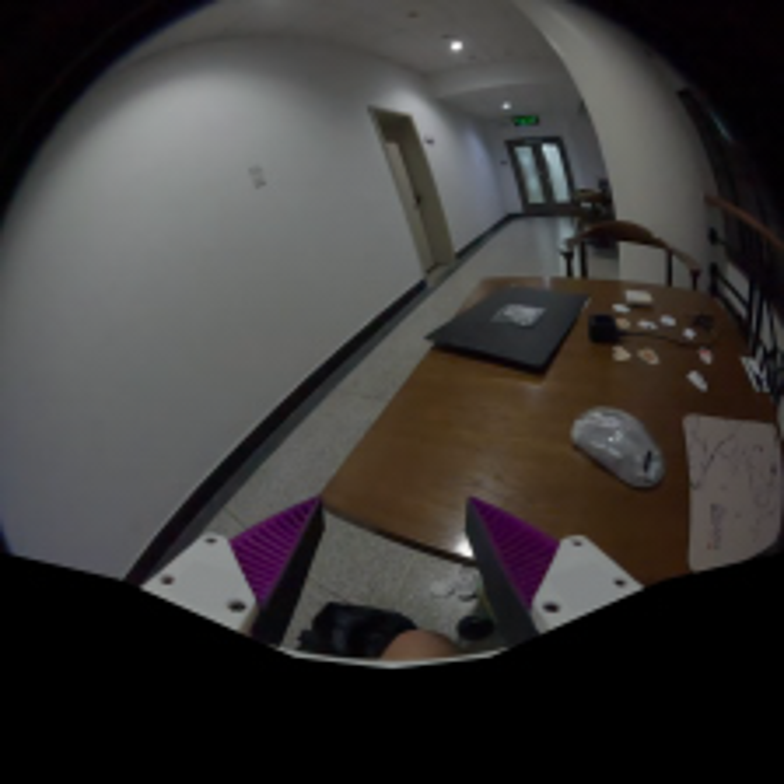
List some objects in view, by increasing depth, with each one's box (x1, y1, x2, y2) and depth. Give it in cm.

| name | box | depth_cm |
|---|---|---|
| small white object | [144, 532, 259, 634] | 6.7 |
| small white object | [532, 536, 640, 634] | 6.8 |
| clear plastic bag | [570, 410, 665, 486] | 25.0 |
| black power adapter | [588, 315, 620, 343] | 40.6 |
| black laptop | [427, 287, 588, 371] | 50.5 |
| clear plastic bag | [494, 304, 546, 326] | 55.6 |
| black bag | [298, 602, 416, 658] | 67.1 |
| small white object | [455, 567, 480, 602] | 88.9 |
| small white object | [430, 581, 455, 598] | 91.2 |
| wooden chair | [560, 220, 704, 290] | 93.2 |
| glass double door | [508, 136, 574, 217] | 464.5 |

